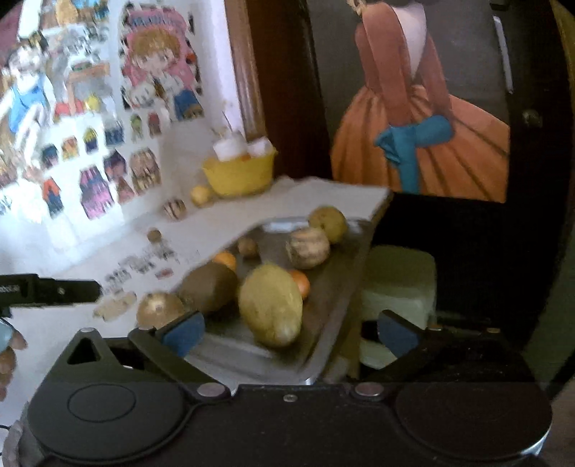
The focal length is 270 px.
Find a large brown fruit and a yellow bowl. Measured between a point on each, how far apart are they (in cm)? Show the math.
Large brown fruit: pixel (308, 245), depth ≈ 29.5 cm
Yellow bowl: pixel (236, 177), depth ≈ 61.2 cm
Offset across the image ≈ 21.9 cm
Depth offset = 61.2 − 29.5 = 31.7 cm
Total distance = √(offset across the image² + depth offset²) = √(21.9² + 31.7²) = 38.5 cm
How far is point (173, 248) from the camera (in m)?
0.450
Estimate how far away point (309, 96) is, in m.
0.800
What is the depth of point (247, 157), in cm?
64.7
